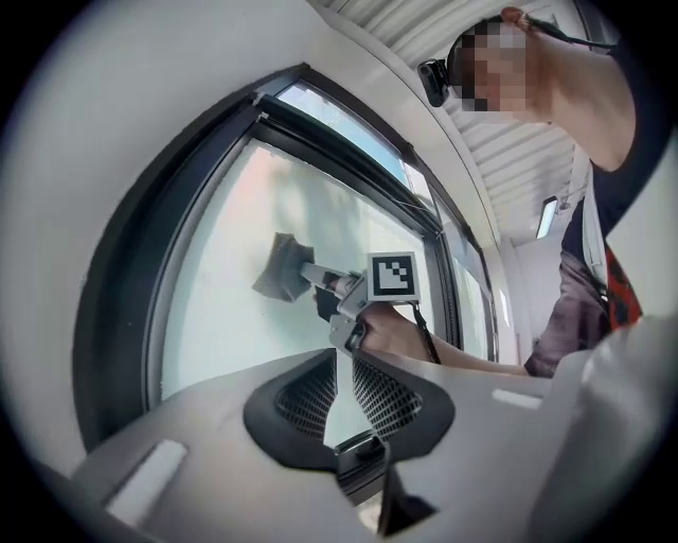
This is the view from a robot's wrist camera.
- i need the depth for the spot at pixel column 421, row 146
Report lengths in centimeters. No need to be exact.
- 105 cm
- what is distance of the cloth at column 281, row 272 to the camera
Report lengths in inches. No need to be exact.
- 10 in
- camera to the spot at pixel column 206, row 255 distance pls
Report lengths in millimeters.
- 215 mm
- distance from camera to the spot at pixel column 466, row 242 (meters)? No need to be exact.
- 1.83 m
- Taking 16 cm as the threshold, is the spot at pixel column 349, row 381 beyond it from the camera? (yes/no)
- Yes
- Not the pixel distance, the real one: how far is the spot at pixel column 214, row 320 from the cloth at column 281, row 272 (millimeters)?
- 131 mm
